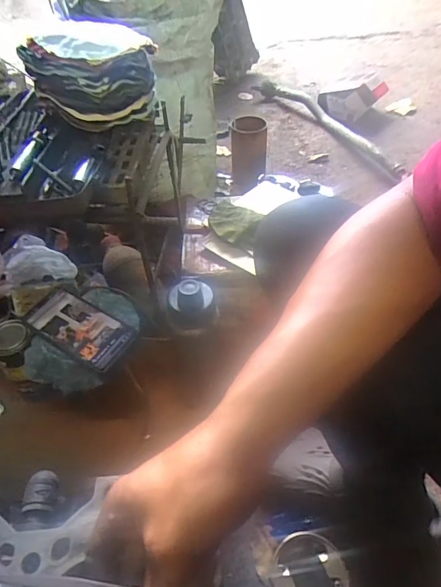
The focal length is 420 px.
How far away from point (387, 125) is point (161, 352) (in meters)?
1.183

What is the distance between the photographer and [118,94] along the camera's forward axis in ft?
2.066

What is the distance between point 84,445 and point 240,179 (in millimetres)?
839

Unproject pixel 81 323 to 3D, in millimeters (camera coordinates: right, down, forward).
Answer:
(-196, 42, 594)

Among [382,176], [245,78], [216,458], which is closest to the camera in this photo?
[216,458]

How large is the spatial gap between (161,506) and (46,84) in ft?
1.985

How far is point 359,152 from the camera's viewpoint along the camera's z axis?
1252mm

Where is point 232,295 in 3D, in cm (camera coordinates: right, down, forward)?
(2.2, 0.4, 76.9)

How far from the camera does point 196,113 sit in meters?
1.067

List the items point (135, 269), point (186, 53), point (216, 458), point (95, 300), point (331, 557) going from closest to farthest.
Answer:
point (216, 458), point (331, 557), point (95, 300), point (135, 269), point (186, 53)

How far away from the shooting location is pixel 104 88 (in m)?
0.607

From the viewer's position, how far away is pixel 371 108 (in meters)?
1.434

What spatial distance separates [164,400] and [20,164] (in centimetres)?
43.6

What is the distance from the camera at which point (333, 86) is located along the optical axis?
1567mm

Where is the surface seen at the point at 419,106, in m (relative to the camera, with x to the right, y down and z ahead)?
(0.697, -0.656, 1.473)

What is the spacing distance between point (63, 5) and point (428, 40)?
5.653 ft

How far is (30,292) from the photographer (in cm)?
66.4

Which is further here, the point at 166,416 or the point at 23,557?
the point at 166,416

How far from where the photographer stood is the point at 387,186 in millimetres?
1137

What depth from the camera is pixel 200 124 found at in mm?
1095

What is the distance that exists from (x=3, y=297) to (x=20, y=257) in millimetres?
86

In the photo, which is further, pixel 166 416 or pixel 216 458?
pixel 166 416

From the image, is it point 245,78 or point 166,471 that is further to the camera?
point 245,78
